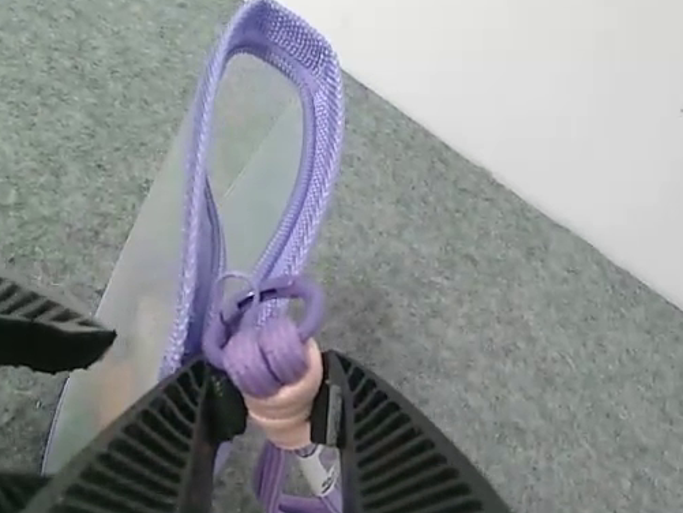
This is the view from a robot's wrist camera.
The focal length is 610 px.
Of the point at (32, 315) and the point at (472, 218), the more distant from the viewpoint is the point at (472, 218).
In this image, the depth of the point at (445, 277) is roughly 43.3 centimeters.
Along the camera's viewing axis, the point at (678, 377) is 46.9 centimeters out.
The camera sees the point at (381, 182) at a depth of 45.9 centimeters.
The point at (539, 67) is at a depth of 44.4 centimeters.
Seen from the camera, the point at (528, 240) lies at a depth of 48.5 centimeters.
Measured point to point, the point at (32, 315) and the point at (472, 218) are 37.9 centimeters apart.
